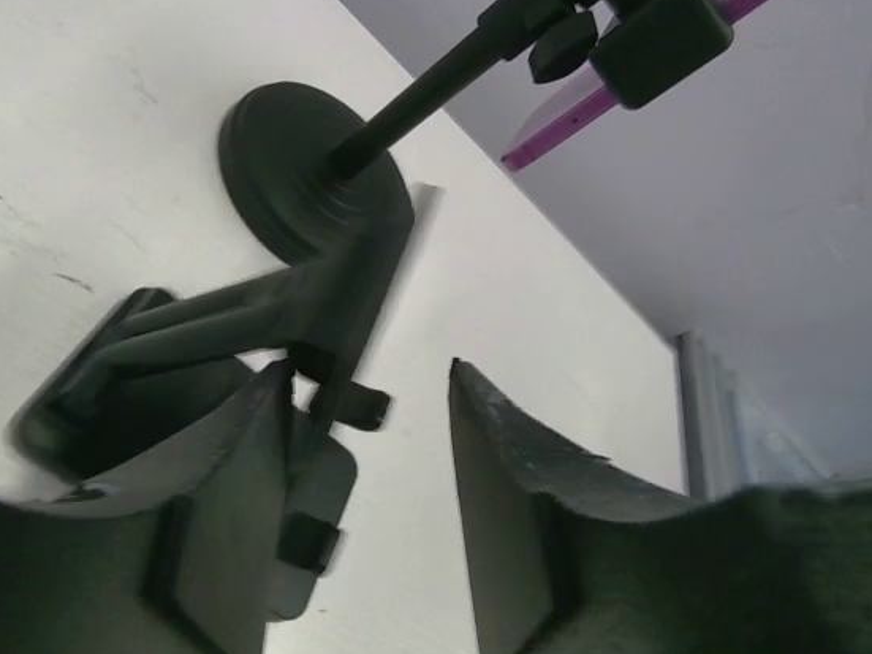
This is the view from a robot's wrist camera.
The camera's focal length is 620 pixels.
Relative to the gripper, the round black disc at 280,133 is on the left.
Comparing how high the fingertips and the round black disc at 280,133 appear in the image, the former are lower.
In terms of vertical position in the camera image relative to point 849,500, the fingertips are further up.
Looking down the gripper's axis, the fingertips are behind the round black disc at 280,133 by 7 inches.
